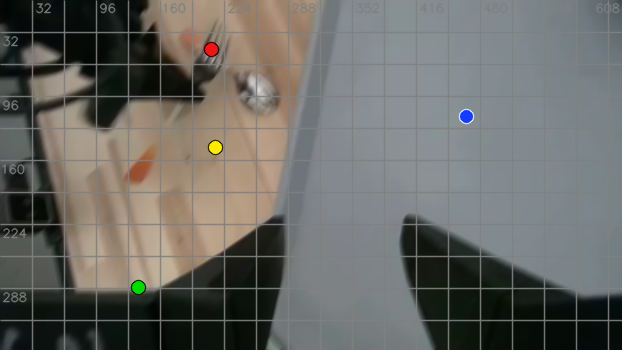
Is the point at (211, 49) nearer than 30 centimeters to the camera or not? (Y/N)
N
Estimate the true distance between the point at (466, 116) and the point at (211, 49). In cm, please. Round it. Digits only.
29
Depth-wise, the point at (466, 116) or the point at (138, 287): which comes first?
point at (466, 116)
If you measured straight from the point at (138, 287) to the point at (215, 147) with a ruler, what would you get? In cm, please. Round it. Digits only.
18
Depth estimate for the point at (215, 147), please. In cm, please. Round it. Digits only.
36
